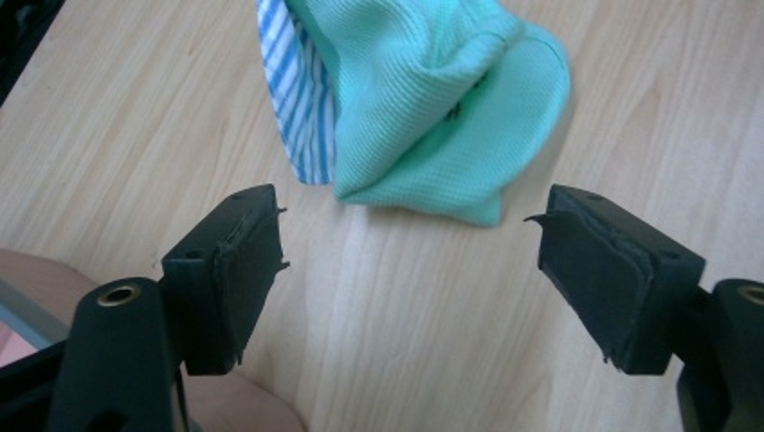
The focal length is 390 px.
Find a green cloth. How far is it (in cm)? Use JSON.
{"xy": [449, 74], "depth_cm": 14.7}
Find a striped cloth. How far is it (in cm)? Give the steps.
Position in the image: (309, 152)
Edges: (272, 96), (328, 82)
Size in pixels = sqrt((328 - 272)^2 + (96 - 82)^2) = 58 px
Real size: about 2.9 cm
Depth = focal length * real size / size in pixels = 390 * 2.9 / 58 = 19.5 cm
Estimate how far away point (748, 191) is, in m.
0.161
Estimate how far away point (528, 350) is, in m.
0.171
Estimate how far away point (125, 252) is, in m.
0.256
